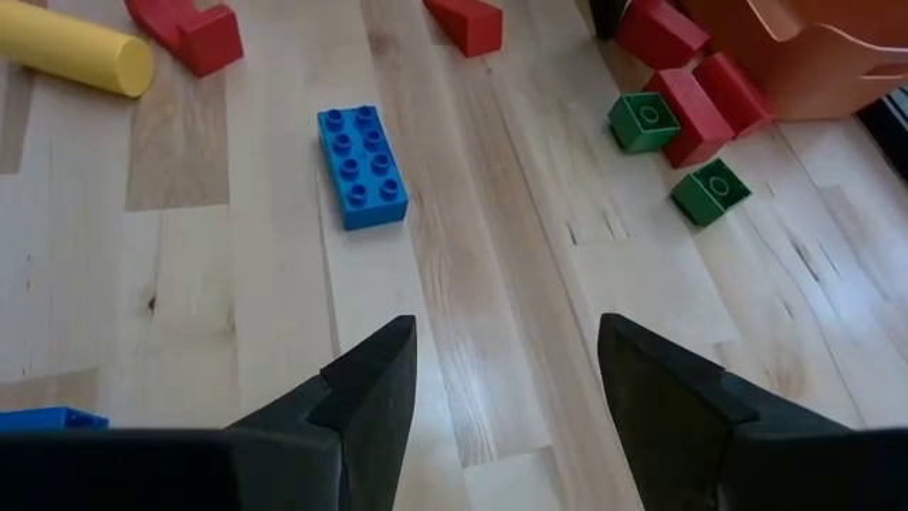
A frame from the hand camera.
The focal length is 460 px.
The z-distance from the camera to the blue studded brick located at (362, 165) is 23.6 cm.
The lateral offset of the blue studded brick located at (362, 165) from the gripper fingertips is 6.2 cm to the left.
The gripper's vertical error to the blue studded brick located at (362, 165), expressed in its own frame, is 1.7 cm up.
